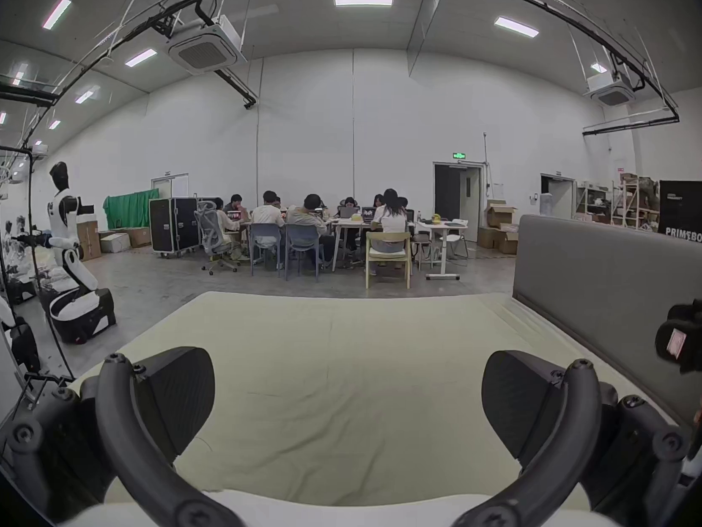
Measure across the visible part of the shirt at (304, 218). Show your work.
Actual span ≈ 55.7 cm
Endpoints: (287, 212), (326, 227)
Apparent span = √((326 - 287)² + (227 - 212)²) = 42 px
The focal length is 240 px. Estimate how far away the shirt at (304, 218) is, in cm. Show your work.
Depth = focal length × actual span / apparent span = 240 × 55.7 / 42 = 318.3 cm
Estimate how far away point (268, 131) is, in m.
5.814
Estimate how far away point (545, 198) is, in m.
3.787
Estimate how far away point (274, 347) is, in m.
0.875
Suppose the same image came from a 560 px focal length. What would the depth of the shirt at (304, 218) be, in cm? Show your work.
Depth = focal length × actual span / apparent span = 560 × 55.7 / 42 = 742.7 cm
